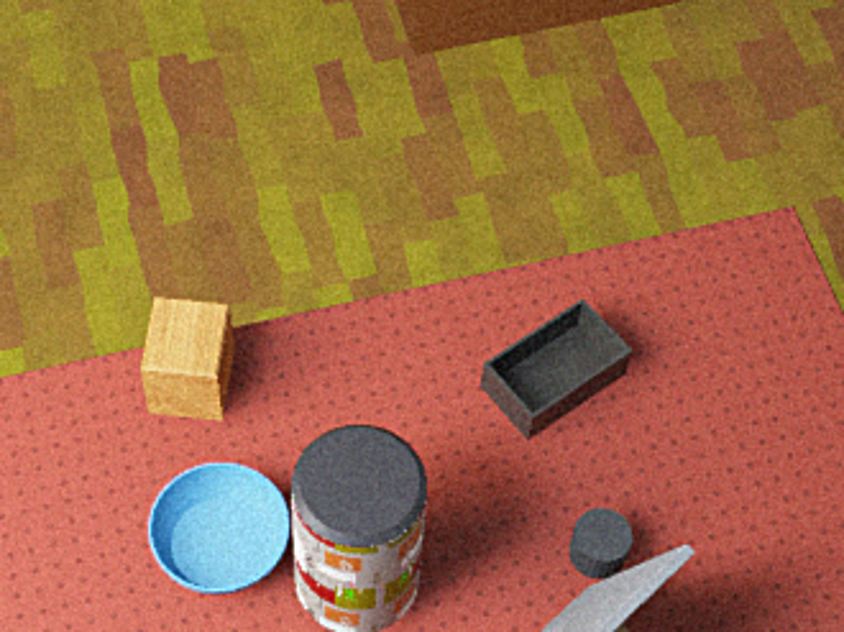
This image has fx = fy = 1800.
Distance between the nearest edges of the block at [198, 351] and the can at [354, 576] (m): 0.090
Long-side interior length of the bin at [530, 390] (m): 0.069
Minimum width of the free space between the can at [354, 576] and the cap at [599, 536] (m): 0.084
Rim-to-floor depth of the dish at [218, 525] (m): 0.022
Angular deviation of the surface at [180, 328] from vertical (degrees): 90
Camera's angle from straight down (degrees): 31
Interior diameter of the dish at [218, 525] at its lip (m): 0.072
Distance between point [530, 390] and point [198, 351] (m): 0.194
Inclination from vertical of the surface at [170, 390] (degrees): 0
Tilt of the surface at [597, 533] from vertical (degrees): 90
